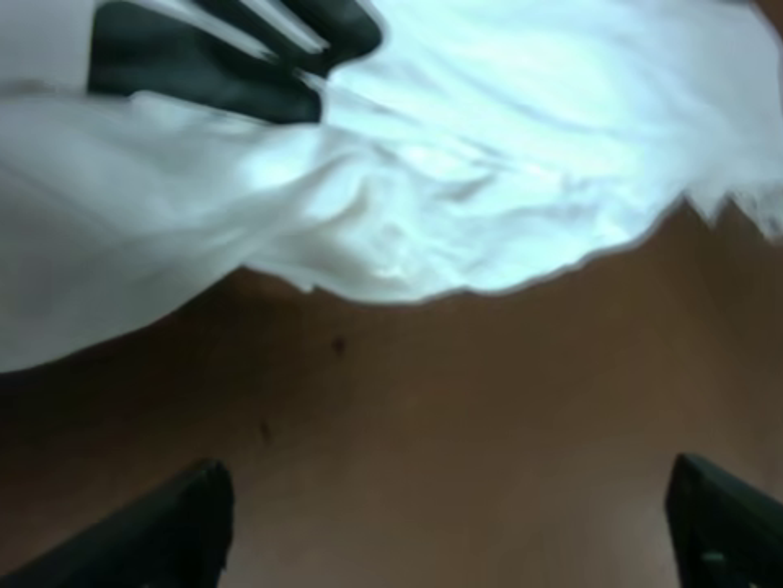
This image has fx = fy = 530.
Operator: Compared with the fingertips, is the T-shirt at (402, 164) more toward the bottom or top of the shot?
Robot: top
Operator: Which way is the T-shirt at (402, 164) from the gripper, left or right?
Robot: left
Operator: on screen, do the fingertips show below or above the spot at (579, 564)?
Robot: above
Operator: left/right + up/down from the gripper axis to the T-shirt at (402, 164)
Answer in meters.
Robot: 0.016 m left, 0.023 m up
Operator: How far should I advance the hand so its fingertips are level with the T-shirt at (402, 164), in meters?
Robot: 0.155 m
